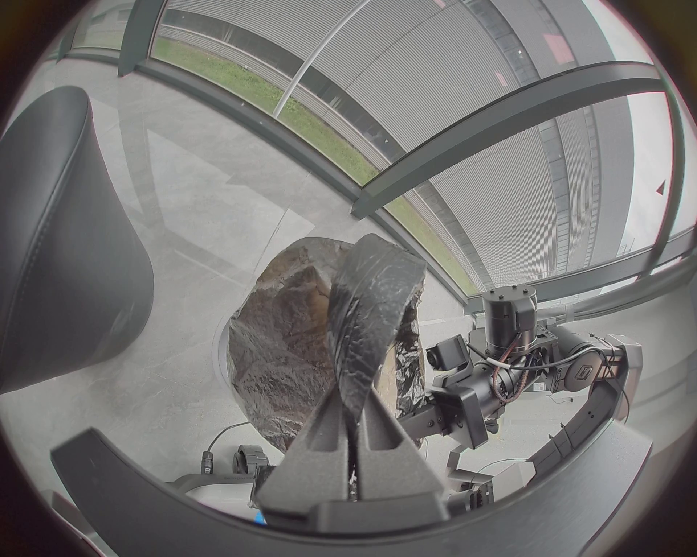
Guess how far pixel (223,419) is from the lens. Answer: I'd say 14.6 in.
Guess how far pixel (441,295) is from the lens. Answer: I'd say 54.2 in.
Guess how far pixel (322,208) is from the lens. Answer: I'd say 30.8 in.
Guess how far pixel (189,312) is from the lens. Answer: I'd say 15.5 in.
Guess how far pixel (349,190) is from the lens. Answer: I'd say 33.9 in.
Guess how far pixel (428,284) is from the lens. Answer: I'd say 50.2 in.
